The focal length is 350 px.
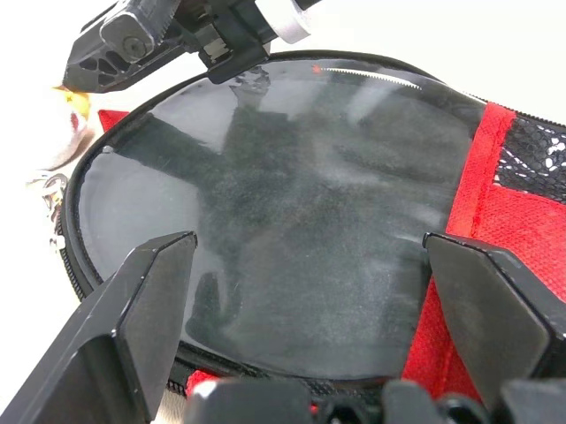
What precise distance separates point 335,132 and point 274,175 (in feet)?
0.125

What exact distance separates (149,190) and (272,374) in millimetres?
93

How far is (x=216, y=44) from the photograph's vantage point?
148 mm

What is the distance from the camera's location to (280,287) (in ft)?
0.356

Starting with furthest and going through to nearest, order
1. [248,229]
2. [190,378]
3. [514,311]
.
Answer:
[248,229], [190,378], [514,311]

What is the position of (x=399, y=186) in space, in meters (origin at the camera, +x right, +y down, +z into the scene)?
(0.043, -0.010, 0.129)

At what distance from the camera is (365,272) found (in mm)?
108

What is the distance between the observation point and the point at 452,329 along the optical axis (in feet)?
0.289

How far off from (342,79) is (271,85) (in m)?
0.038

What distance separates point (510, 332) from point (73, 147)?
215mm

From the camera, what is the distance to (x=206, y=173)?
5.85 inches

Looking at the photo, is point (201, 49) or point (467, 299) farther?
point (201, 49)

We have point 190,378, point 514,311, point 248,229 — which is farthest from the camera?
point 248,229

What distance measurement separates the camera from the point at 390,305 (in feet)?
0.332

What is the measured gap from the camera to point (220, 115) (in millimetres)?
176

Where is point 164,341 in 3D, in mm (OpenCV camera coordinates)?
(-26, 28, 77)

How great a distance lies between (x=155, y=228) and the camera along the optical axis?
0.130 m

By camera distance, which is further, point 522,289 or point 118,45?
point 118,45

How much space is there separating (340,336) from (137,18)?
116 millimetres

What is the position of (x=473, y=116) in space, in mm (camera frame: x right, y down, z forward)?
(81, -41, 146)

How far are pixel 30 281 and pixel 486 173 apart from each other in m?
0.182

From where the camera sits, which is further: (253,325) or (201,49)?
(201,49)

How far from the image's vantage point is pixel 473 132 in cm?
14.1
